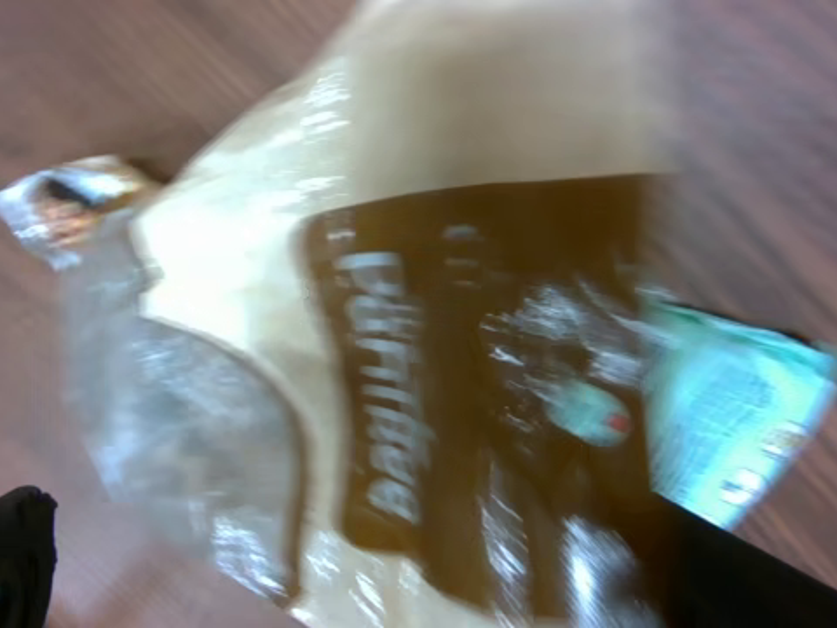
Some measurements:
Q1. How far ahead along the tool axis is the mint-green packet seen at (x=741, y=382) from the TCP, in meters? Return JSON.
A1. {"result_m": 0.062}

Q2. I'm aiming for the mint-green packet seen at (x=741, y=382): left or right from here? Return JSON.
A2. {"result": "right"}

